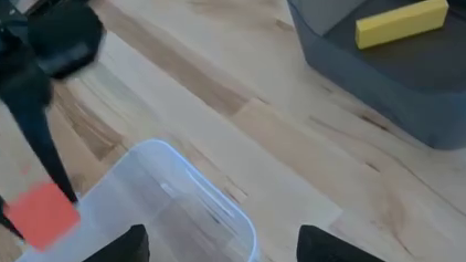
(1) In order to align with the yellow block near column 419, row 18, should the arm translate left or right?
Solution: right
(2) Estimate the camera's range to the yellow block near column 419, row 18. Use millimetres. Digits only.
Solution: 318
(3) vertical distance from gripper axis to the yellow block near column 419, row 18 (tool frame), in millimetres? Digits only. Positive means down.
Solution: -82
